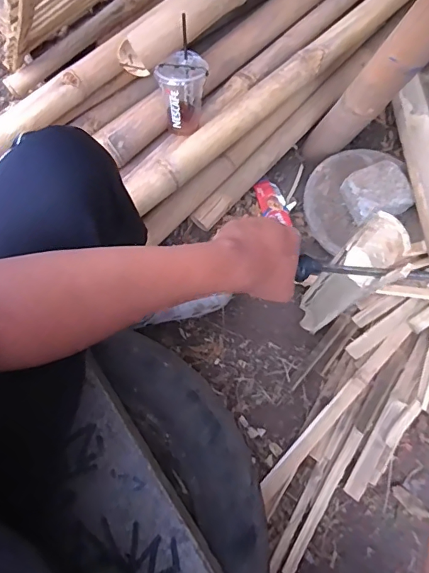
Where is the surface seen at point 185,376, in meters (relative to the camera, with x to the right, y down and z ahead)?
(-0.048, 0.127, 0.692)

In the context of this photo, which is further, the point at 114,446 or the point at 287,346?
the point at 287,346

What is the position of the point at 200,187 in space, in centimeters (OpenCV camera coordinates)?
(-3.0, -20.0, 86.1)

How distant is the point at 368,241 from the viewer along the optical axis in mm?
550

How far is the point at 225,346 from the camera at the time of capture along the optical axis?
2.974ft

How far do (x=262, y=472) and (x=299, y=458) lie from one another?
2.81 inches

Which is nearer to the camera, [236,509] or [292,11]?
[236,509]

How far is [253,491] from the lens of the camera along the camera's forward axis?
685 mm

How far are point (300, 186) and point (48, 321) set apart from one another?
74.7cm

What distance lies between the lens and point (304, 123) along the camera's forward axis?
3.036 feet

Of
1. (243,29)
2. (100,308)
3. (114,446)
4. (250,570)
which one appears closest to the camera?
(100,308)

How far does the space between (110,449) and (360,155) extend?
0.739m

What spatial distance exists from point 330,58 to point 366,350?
22.15 inches

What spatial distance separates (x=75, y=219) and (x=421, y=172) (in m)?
0.717

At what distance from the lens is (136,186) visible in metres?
0.742

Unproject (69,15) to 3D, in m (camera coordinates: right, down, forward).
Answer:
(-0.301, -0.567, 0.813)

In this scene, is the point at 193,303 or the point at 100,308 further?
the point at 193,303

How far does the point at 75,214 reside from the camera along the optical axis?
397mm

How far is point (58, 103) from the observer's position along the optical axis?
724mm

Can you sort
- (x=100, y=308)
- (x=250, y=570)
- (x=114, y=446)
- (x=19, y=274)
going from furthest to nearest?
(x=250, y=570), (x=114, y=446), (x=100, y=308), (x=19, y=274)

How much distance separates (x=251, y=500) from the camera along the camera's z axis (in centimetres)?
68.0

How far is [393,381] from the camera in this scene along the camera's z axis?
0.918 metres

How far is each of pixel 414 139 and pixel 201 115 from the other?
0.423 metres
